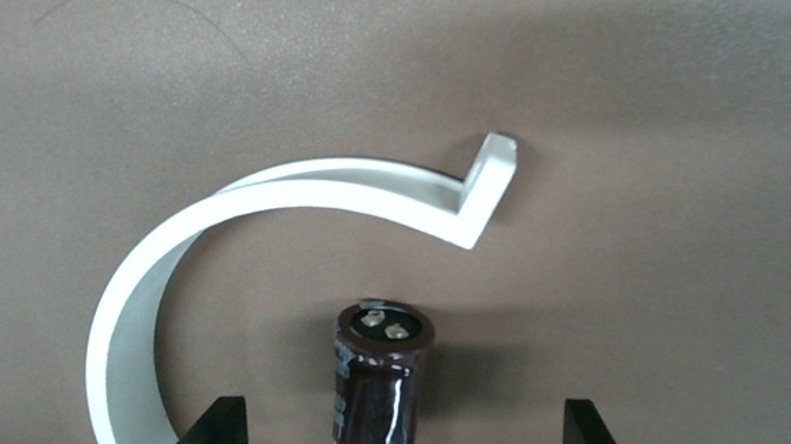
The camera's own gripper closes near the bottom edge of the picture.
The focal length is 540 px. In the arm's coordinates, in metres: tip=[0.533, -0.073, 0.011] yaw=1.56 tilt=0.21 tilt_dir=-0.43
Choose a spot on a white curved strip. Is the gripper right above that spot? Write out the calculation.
White curved strip: pixel (269, 194)
Spot straight below the gripper: (405, 428)
Gap right in the picture ≈ -0.032 m
Gap up in the picture ≈ 0.076 m
Picture right, in the arm's axes = (cos(yaw), sin(yaw)) = (cos(1.56), sin(1.56)) = (0.011, 1.000)
Picture up, in the arm's axes = (-sin(yaw), cos(yaw)) = (-1.000, 0.011)
Move = gap right × picture right + gap up × picture up = -0.032 × (0.011, 1.000) + 0.076 × (-1.000, 0.011) = (-0.076, -0.031) m
New position = tip + move = (0.533, -0.073) + (-0.076, -0.031) = (0.457, -0.104) m
Distance to move = √((-0.076)² + (-0.031)²) = 0.082 m
Lined up (within 0.02 m)? 0.082 ≥ 0.02, so no
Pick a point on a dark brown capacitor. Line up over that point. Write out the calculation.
Dark brown capacitor: pixel (379, 410)
Spot straight below the gripper: (405, 428)
Gap right in the picture ≈ -0.006 m
Gap up in the picture ≈ 0.013 m
Picture right, in the arm's axes = (cos(yaw), sin(yaw)) = (cos(1.56), sin(1.56)) = (0.011, 1.000)
Picture up, in the arm's axes = (-sin(yaw), cos(yaw)) = (-1.000, 0.011)
Move = gap right × picture right + gap up × picture up = -0.006 × (0.011, 1.000) + 0.013 × (-1.000, 0.011) = (-0.013, -0.006) m
New position = tip + move = (0.533, -0.073) + (-0.013, -0.006) = (0.520, -0.079) m
Distance to move = √((-0.013)² + (-0.006)²) = 0.014 m
Lined up before the move (within 0.02 m)? 0.014 < 0.02, so yes
